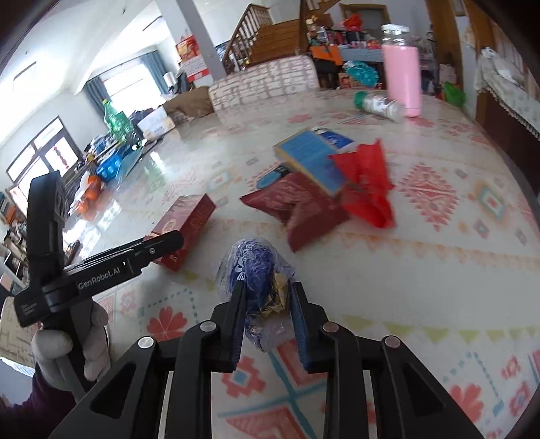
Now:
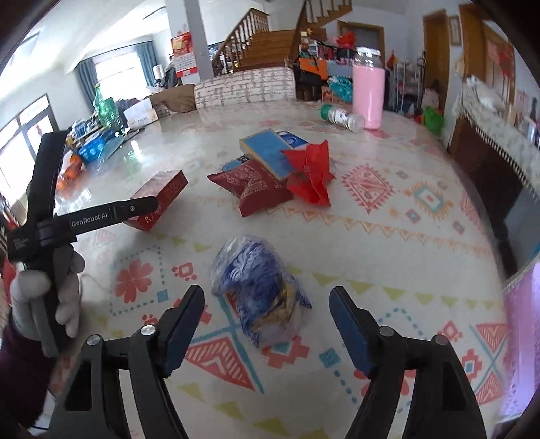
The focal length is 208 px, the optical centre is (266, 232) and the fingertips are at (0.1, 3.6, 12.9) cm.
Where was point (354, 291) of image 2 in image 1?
[429, 340]
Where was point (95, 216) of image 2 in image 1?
[105, 274]
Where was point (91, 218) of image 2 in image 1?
[101, 277]
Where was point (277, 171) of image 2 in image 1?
[327, 185]
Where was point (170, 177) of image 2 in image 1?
[194, 204]
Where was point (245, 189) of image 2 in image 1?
[293, 216]
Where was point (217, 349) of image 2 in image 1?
[274, 420]
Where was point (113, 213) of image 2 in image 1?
[128, 267]
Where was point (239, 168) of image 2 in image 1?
[281, 186]
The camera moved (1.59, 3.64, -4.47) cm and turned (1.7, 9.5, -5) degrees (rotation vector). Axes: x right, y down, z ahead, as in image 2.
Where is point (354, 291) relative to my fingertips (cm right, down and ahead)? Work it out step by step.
In image 1: (429, 340)
Lens distortion: too large to triangulate
Estimated depth ≈ 14.8 cm
Right of the camera ≈ 7.0 cm
Down from the camera ≈ 4.6 cm
Offset = (right, down, depth) - fingertips = (7.0, 4.6, 14.8) - (0.1, 3.6, 12.9) = (6.9, 1.0, 1.9) cm
Between the fingers? no
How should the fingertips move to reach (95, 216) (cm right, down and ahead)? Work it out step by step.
In image 1: (105, 274)
Lens distortion: too large to triangulate
Estimated depth ≈ 12.3 cm
Right of the camera ≈ -13.6 cm
Down from the camera ≈ -1.3 cm
Offset = (right, down, depth) - fingertips = (-13.6, -1.3, 12.3) - (0.1, 3.6, 12.9) = (-13.7, -4.9, -0.6) cm
Between the fingers? no
